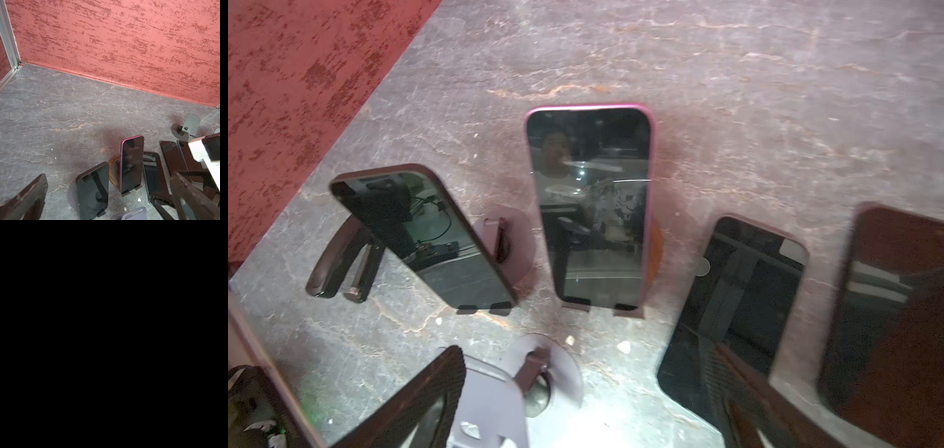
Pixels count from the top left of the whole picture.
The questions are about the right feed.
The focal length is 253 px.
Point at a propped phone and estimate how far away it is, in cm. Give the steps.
Location: (589, 206)
Endpoints: (541, 215), (652, 207)
Span in pixels = √((652 − 541)² + (215 − 207)²) = 111 px
Real span ≈ 7.1 cm
Distance = focal length × real span / span in pixels = 253 × 7.1 / 111 = 16.2 cm
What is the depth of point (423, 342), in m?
0.26
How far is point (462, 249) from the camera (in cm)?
18.1
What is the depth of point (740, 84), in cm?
26.1
